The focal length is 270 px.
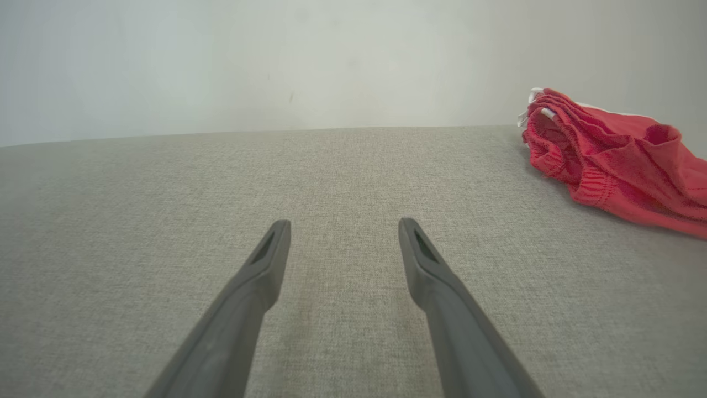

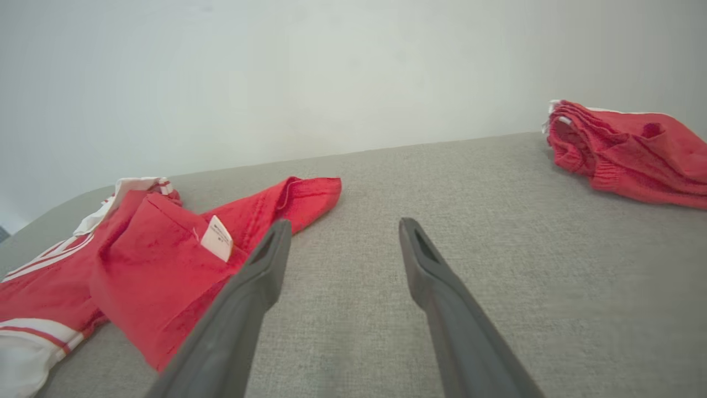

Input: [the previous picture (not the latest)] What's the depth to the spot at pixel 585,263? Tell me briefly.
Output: The depth at the spot at pixel 585,263 is 15.8cm.
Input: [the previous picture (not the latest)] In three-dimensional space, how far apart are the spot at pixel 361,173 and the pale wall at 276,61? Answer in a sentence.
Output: The distance of the spot at pixel 361,173 from the pale wall at 276,61 is about 32.8cm.
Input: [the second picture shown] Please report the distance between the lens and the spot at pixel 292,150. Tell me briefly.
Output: The depth of the spot at pixel 292,150 is 60.2cm.
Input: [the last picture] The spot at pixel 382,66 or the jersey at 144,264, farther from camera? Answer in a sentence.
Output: Out of the spot at pixel 382,66 and the jersey at 144,264, the one further from the camera is the spot at pixel 382,66.
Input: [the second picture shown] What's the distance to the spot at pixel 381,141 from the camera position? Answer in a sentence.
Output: The spot at pixel 381,141 lies at roughly 57.1cm from the camera.
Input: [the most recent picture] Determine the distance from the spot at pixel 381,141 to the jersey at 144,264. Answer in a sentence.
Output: The spot at pixel 381,141 and the jersey at 144,264 sit about 47.0cm from each other.
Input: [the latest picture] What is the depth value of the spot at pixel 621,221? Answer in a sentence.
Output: In camera coordinates, the spot at pixel 621,221 has a depth of 20.9cm.
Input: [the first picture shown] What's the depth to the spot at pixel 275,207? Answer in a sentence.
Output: Along the camera's viewing axis, the spot at pixel 275,207 is 20.3cm out.
